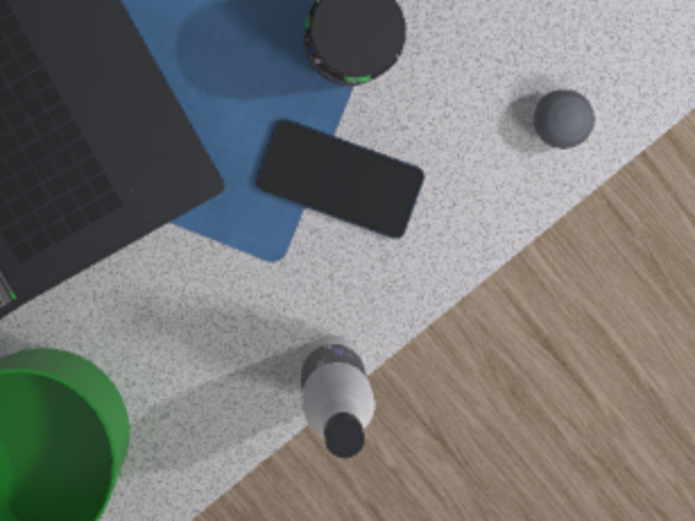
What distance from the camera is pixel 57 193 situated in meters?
0.959

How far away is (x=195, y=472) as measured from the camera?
1016mm

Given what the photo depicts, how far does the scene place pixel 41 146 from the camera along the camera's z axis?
0.952 m

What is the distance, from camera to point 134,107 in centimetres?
95.3

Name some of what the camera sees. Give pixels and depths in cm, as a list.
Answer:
- phone (340, 180): 97.8 cm
- ball (564, 118): 93.6 cm
- bottle (336, 395): 83.7 cm

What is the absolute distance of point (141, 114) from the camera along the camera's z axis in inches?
37.58

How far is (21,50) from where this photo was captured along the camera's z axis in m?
0.939

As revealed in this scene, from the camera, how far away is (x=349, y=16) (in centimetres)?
84.7
